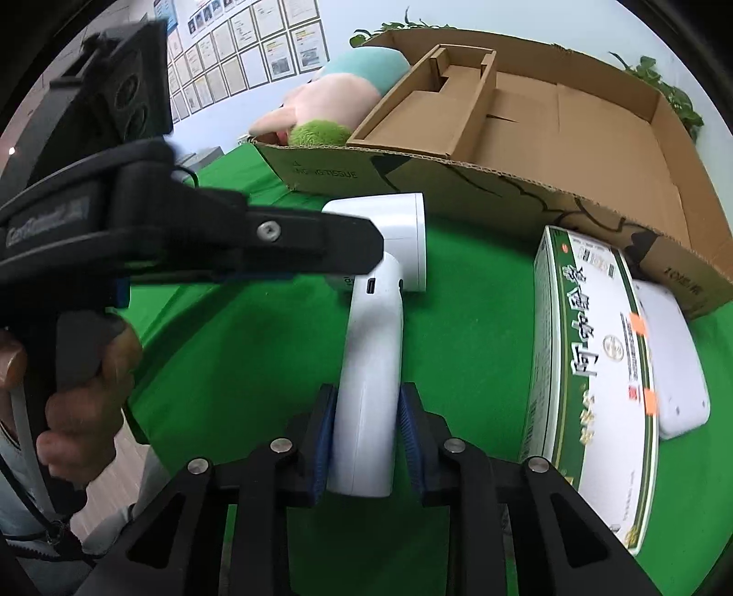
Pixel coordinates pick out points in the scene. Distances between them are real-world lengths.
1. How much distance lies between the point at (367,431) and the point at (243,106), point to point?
223.7 cm.
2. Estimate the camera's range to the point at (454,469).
6.7 cm.
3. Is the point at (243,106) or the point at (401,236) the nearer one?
The point at (401,236).
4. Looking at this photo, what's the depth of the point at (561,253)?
12.5 cm.
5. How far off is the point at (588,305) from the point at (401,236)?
9.7 cm.
